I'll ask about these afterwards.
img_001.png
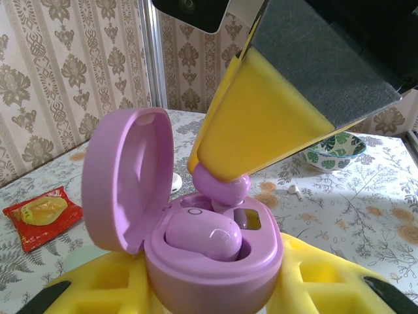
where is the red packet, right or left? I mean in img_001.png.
left
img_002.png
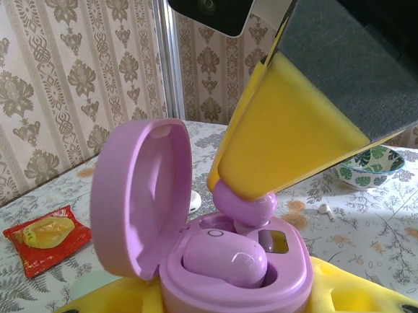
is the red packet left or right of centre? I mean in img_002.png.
left
